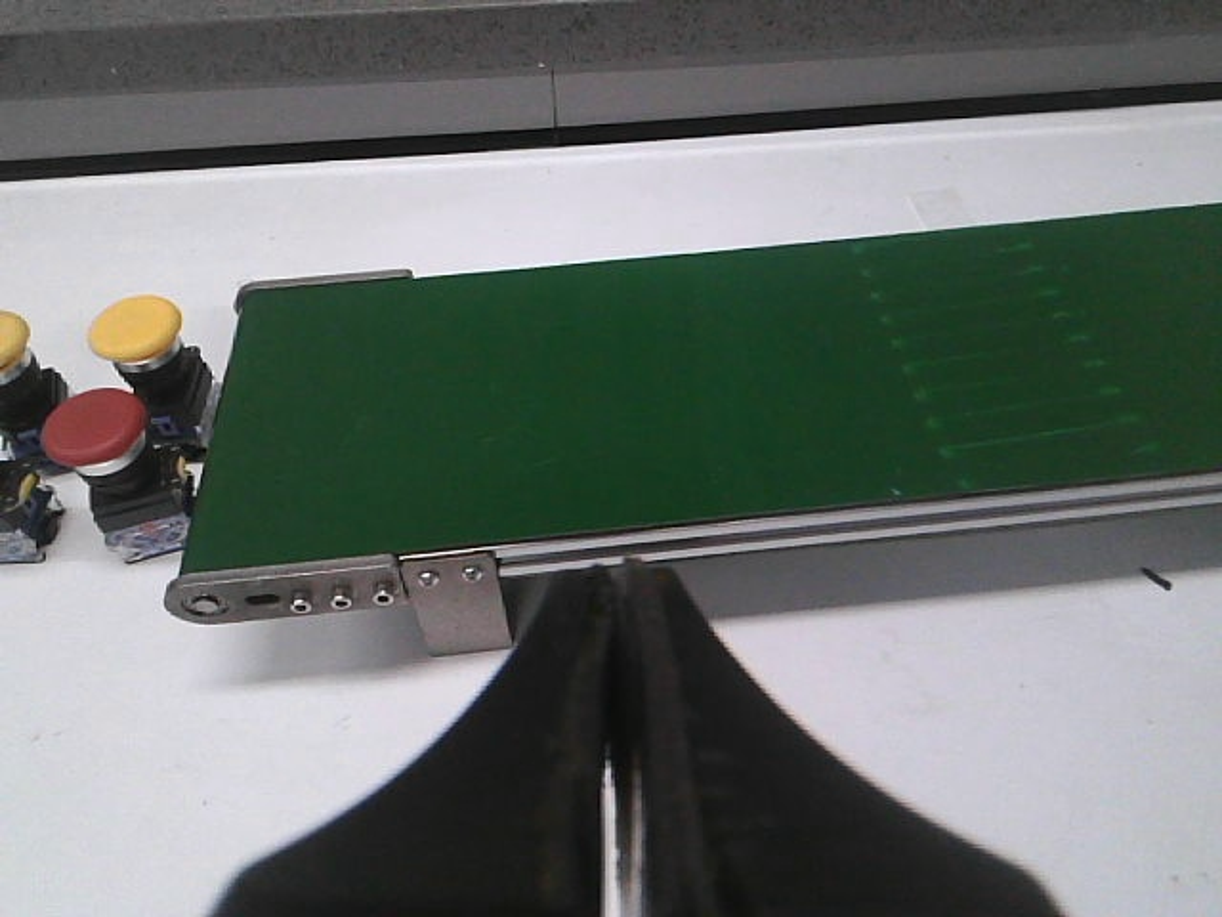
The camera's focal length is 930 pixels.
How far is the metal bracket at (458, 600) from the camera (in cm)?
35.7
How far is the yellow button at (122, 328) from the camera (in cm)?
38.2
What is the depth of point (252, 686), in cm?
37.7
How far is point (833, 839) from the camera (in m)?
0.061
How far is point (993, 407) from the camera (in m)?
0.369
